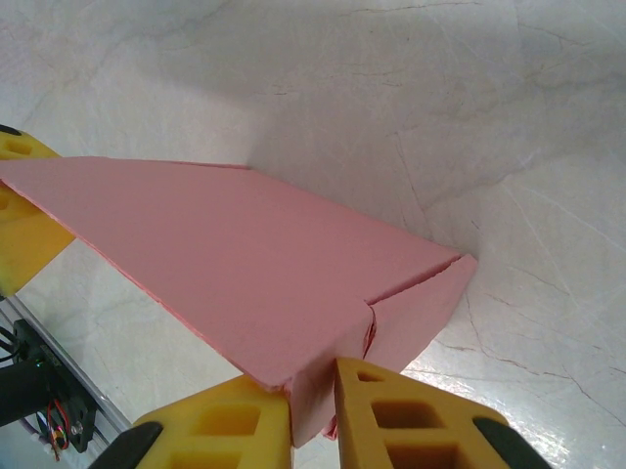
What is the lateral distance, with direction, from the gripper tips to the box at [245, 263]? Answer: I'd say 2.1 centimetres to the left.
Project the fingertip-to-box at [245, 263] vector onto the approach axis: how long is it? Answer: 3.3 centimetres along the approach axis.
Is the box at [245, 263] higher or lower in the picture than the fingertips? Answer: The box at [245, 263] is higher in the picture.
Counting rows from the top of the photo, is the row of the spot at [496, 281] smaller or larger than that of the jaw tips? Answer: The row number is smaller for the spot at [496, 281].
